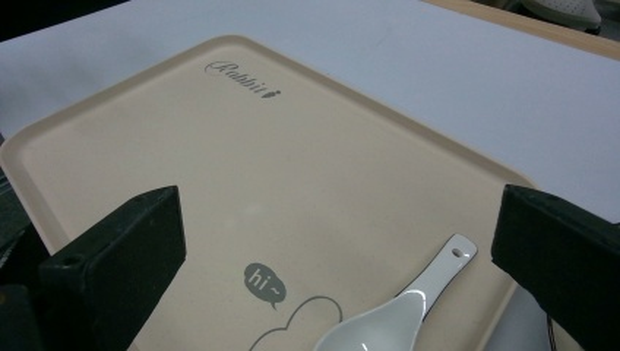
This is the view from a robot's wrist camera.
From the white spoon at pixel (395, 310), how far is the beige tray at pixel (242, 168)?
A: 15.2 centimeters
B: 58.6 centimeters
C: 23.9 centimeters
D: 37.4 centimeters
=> A: 15.2 centimeters
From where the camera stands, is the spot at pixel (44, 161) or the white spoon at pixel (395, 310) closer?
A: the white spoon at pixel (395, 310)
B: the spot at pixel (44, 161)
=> A: the white spoon at pixel (395, 310)
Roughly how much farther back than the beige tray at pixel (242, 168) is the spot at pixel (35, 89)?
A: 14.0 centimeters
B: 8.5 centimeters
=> B: 8.5 centimeters
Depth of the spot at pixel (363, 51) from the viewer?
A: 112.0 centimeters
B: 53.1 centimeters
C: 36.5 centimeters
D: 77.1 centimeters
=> C: 36.5 centimeters
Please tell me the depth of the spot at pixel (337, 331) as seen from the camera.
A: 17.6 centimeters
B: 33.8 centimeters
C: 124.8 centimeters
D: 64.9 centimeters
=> A: 17.6 centimeters
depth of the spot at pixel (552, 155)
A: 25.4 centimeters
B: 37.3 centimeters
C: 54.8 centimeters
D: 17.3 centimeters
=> A: 25.4 centimeters
